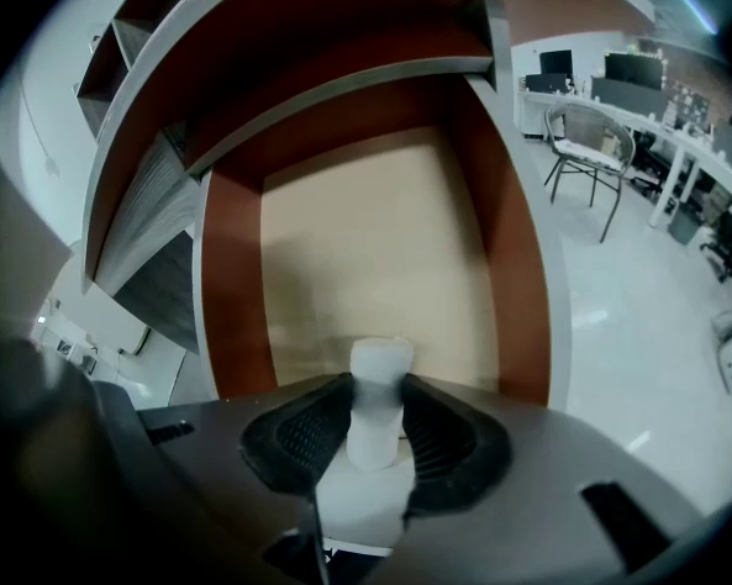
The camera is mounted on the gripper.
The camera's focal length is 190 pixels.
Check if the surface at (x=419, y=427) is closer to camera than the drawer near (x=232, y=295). Yes.
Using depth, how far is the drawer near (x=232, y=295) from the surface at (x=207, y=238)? The distance separating the drawer near (x=232, y=295) and the surface at (x=207, y=238) is roughly 42 mm.
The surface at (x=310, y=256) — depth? The distance between the lens and the surface at (x=310, y=256) is 136 mm.
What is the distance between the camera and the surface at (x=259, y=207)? The surface at (x=259, y=207) lies at roughly 149 mm from the camera.
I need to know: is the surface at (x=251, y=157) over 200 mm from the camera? No.
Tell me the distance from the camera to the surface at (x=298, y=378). In camera coordinates, the surface at (x=298, y=378) has a depth of 139 mm.
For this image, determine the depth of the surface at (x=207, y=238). Along the camera's viewing axis, the surface at (x=207, y=238) is 99 mm out.
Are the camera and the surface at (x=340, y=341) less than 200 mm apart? Yes.
